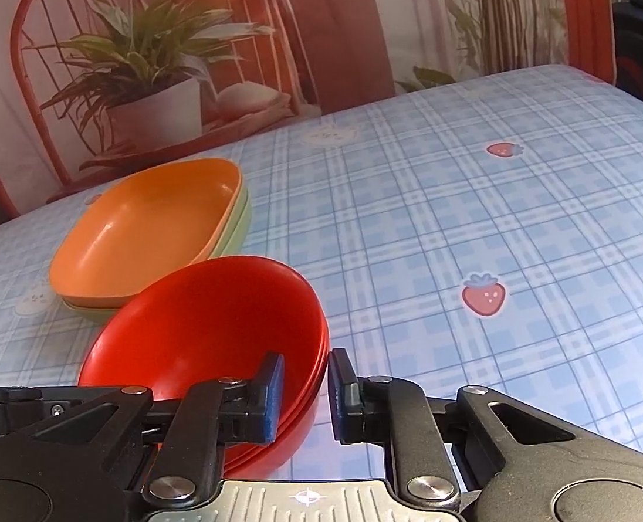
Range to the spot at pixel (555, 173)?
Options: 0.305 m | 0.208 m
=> 0.305 m
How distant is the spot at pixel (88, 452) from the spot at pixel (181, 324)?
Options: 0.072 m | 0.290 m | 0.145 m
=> 0.145 m
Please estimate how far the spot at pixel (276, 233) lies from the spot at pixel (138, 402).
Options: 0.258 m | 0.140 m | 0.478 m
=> 0.258 m
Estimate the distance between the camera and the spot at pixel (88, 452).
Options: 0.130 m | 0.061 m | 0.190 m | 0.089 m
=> 0.061 m
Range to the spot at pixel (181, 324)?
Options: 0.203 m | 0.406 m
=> 0.203 m
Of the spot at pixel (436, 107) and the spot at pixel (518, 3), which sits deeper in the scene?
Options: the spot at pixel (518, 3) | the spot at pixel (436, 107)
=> the spot at pixel (518, 3)
